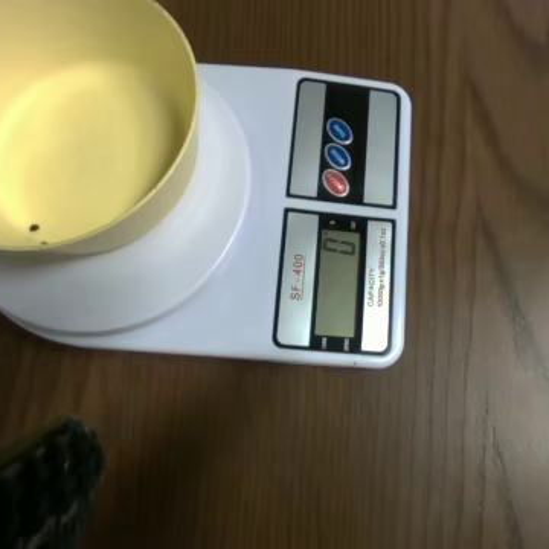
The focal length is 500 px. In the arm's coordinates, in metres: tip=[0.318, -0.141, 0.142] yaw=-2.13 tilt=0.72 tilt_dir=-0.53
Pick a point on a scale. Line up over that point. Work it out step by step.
Scale: pixel (223, 290)
Spot straight below the gripper: (338, 424)
Offset right in the picture ≈ -0.054 m
Offset up in the picture ≈ 0.060 m
Picture right, in the arm's axes = (cos(yaw), sin(yaw)) = (cos(-2.13), sin(-2.13)) = (-0.531, -0.848)
Picture up, in the arm's axes = (-sin(yaw), cos(yaw)) = (0.848, -0.531)
Move = offset right × picture right + offset up × picture up = -0.054 × (-0.531, -0.848) + 0.060 × (0.848, -0.531) = (0.080, 0.014) m
New position = tip + move = (0.318, -0.141) + (0.080, 0.014) = (0.398, -0.127) m
Length of the move = √(0.080² + 0.014²) = 0.081 m
Lined up before the move (within 0.02 m)? 0.081 ≥ 0.02, so no
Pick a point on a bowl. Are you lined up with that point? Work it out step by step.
Bowl: pixel (41, 138)
Spot straight below the gripper: (338, 424)
Offset right in the picture ≈ -0.137 m
Offset up in the picture ≈ 0.127 m
Picture right, in the arm's axes = (cos(yaw), sin(yaw)) = (cos(-2.13), sin(-2.13)) = (-0.531, -0.848)
Picture up, in the arm's axes = (-sin(yaw), cos(yaw)) = (0.848, -0.531)
Move = offset right × picture right + offset up × picture up = -0.137 × (-0.531, -0.848) + 0.127 × (0.848, -0.531) = (0.180, 0.049) m
New position = tip + move = (0.318, -0.141) + (0.180, 0.049) = (0.498, -0.092) m
Length of the move = √(0.180² + 0.049²) = 0.187 m
Lined up (within 0.02 m)? 0.187 ≥ 0.02, so no
